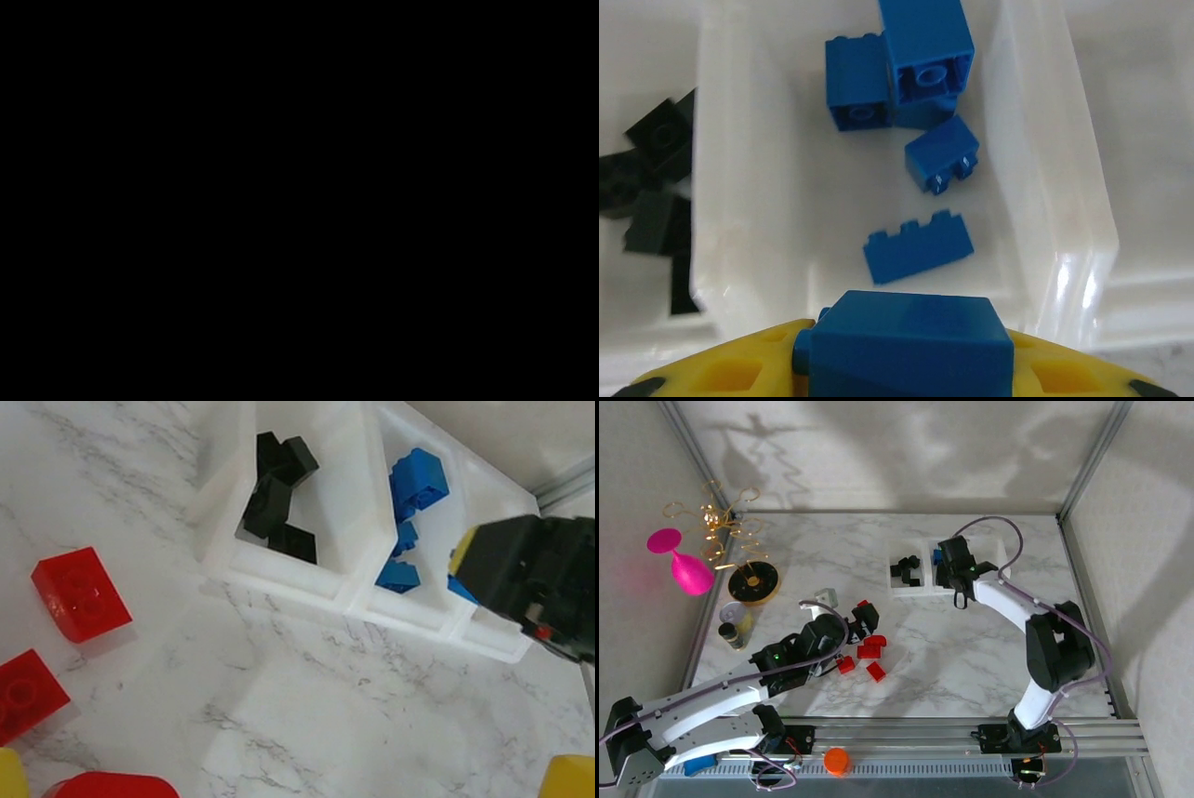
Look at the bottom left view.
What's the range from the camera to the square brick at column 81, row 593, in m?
0.272m

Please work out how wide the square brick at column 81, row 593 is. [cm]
3.6cm

